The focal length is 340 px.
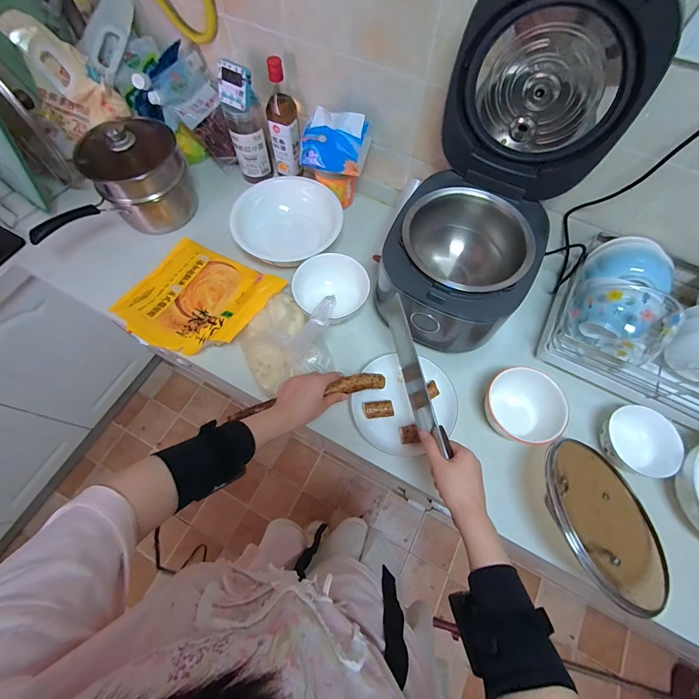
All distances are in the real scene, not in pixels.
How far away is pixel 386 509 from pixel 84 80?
143.6 cm

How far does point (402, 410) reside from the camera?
0.635 metres

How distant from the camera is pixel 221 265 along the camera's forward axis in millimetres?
763

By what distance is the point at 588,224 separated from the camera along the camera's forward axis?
0.668 meters

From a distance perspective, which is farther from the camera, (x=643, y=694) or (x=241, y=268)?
(x=643, y=694)

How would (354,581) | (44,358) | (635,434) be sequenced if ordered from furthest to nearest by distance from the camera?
(44,358) → (635,434) → (354,581)

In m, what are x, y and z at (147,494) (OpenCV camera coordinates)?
(-0.199, 0.143, 0.334)

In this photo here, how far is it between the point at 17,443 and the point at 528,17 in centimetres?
154.3

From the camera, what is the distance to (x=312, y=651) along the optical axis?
0.273m

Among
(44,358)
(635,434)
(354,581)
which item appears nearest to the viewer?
(354,581)

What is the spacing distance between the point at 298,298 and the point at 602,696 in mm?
1515

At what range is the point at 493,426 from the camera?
2.077ft

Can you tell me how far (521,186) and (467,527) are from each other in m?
0.594

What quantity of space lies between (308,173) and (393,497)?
1115 mm

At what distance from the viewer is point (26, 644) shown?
0.200 m

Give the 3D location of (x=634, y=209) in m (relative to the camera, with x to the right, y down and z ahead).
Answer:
(0.515, -0.252, 0.611)

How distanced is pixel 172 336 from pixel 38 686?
570 mm

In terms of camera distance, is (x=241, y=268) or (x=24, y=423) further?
(x=24, y=423)

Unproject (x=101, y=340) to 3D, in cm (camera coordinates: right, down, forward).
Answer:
(-82.4, -3.1, 112.4)

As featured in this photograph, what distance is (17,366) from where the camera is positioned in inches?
36.13

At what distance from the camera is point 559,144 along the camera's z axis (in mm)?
549

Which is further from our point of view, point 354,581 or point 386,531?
point 386,531

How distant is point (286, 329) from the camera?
64.6cm
